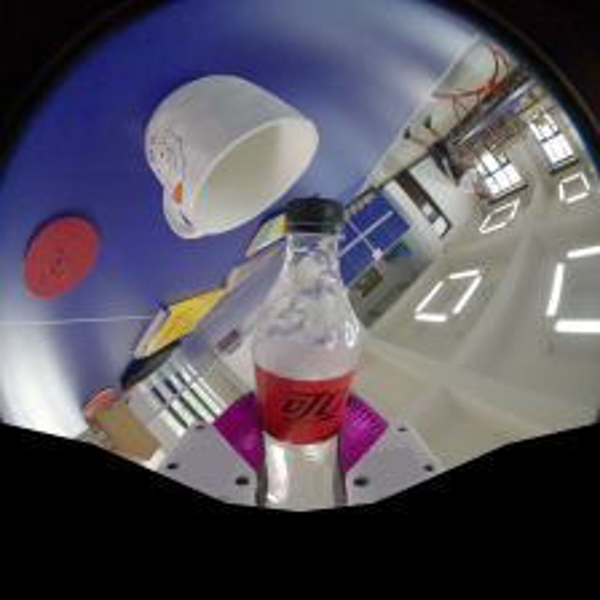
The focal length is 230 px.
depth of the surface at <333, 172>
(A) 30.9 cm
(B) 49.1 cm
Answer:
(B)
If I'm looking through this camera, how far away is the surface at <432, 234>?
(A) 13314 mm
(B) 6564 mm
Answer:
(B)
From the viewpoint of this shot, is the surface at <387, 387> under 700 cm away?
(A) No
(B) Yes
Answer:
(B)
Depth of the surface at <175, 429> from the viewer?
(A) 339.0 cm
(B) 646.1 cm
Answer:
(A)
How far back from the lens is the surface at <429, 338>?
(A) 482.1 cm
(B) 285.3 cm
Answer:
(A)
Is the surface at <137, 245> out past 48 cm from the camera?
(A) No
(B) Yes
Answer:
(A)
